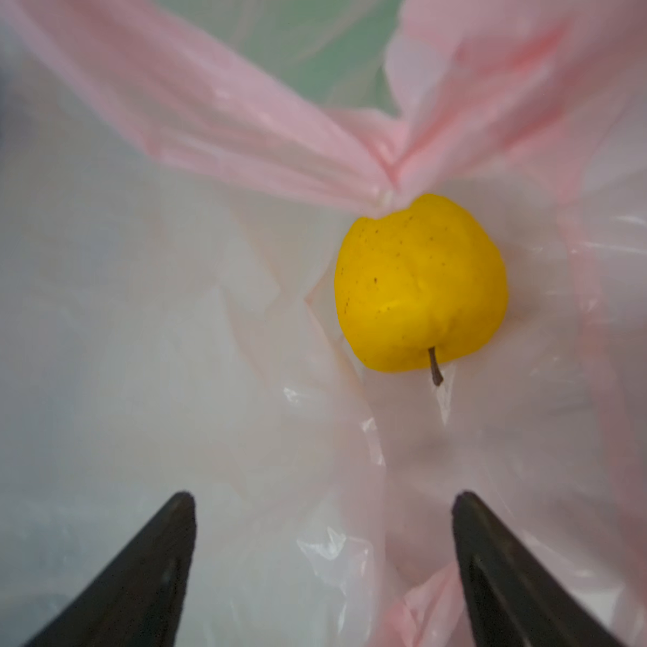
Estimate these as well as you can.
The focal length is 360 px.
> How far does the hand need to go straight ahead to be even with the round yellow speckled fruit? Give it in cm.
6.1cm
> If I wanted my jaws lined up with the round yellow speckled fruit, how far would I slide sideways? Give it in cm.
right: 4.0cm
